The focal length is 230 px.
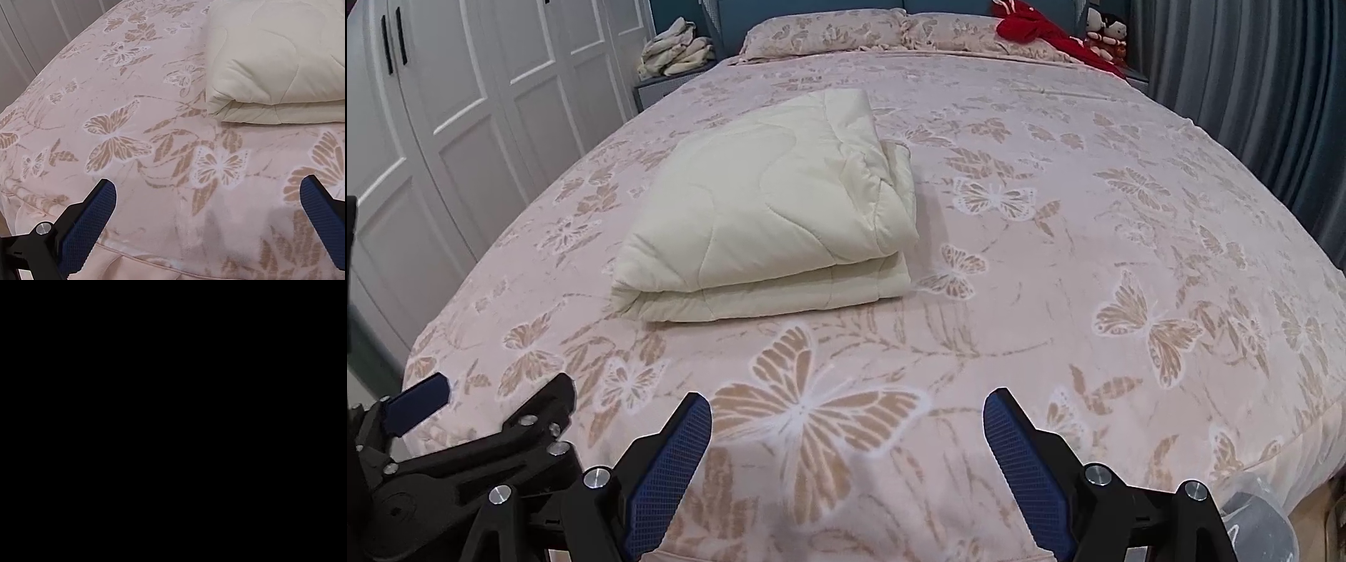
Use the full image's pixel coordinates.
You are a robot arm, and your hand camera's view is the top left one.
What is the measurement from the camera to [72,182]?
0.948 feet

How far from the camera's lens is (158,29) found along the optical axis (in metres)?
0.534

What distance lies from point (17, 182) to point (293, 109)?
42.4 cm

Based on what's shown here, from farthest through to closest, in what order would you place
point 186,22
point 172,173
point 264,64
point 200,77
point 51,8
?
point 51,8 > point 186,22 > point 200,77 > point 172,173 > point 264,64

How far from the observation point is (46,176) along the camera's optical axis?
306 millimetres

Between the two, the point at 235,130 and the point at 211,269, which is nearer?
the point at 211,269

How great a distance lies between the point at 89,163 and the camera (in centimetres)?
30.3

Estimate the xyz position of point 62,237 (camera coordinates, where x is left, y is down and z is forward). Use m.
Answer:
(0.041, 0.036, 0.072)

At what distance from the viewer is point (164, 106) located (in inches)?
13.75

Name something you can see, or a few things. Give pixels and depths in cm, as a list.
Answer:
- cream quilt [292, 59]: 21.9 cm
- bed [146, 108]: 35.4 cm

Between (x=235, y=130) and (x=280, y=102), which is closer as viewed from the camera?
(x=280, y=102)

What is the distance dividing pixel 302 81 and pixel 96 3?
1.614m

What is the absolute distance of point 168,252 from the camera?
21.7cm

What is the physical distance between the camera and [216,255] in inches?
8.14

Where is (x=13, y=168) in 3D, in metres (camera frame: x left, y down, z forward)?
(0.284, 0.059, 0.337)

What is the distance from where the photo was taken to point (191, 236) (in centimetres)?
22.4

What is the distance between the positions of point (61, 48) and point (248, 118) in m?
1.314

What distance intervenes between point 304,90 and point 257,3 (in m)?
0.168
